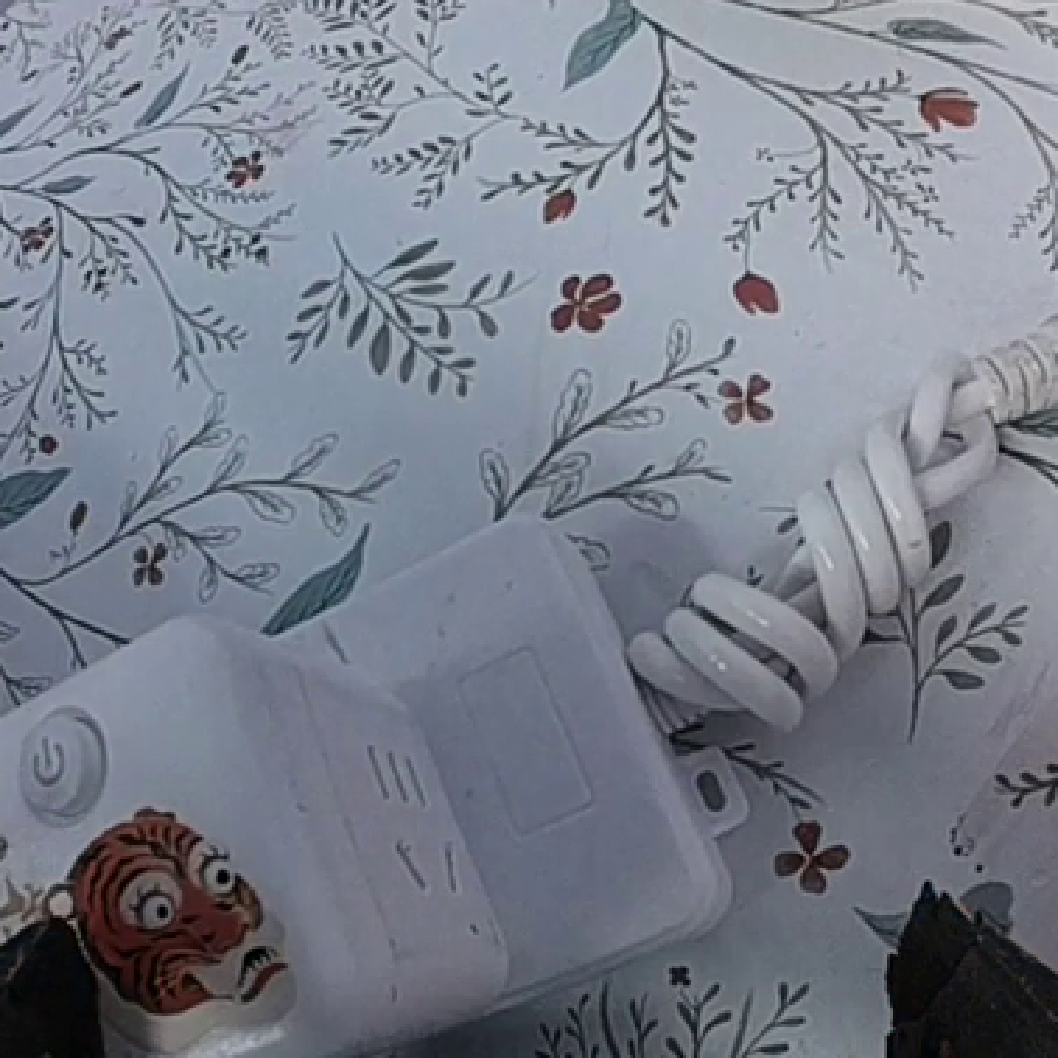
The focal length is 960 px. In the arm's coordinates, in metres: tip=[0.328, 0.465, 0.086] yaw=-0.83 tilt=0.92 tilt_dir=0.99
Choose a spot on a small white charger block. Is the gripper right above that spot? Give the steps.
Small white charger block: pixel (362, 832)
Going straight down, the gripper lands at: (592, 958)
Error right in the picture ≈ -0.018 m
Error up in the picture ≈ 0.018 m
Picture right, in the arm's axes = (cos(yaw), sin(yaw)) = (cos(-0.83), sin(-0.83)) = (0.675, -0.738)
Picture up, in the arm's axes = (-sin(yaw), cos(yaw)) = (0.738, 0.675)
Move = error right × picture right + error up × picture up = -0.018 × (0.675, -0.738) + 0.018 × (0.738, 0.675) = (0.001, 0.025) m
Goal = tip + move = (0.328, 0.465) + (0.001, 0.025) = (0.329, 0.490) m
Length of the move = √(0.001² + 0.025²) = 0.025 m
Lined up (within 0.02 m)? 0.025 ≥ 0.02, so no
